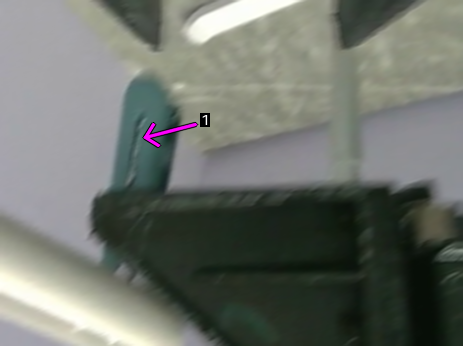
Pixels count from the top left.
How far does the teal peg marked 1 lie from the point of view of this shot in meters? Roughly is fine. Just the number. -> 0.18
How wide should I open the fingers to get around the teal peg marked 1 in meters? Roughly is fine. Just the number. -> 0.02
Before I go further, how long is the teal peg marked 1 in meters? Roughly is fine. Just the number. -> 0.03
